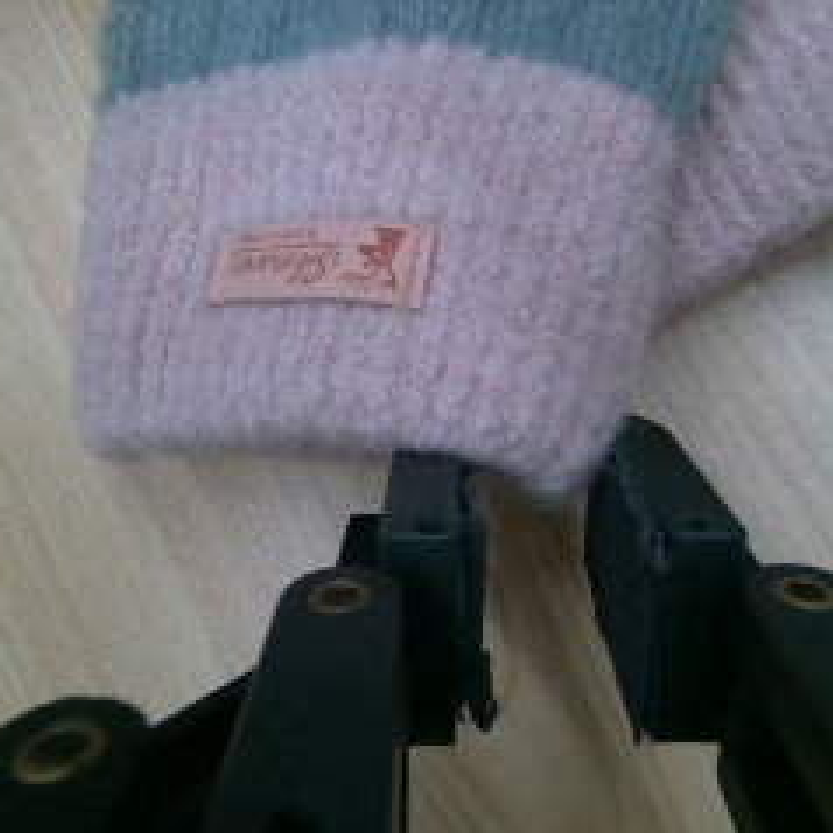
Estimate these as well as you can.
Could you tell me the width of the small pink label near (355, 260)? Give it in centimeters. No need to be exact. It measures about 1 centimeter.
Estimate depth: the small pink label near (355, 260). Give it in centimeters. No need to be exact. Its depth is about 10 centimeters.
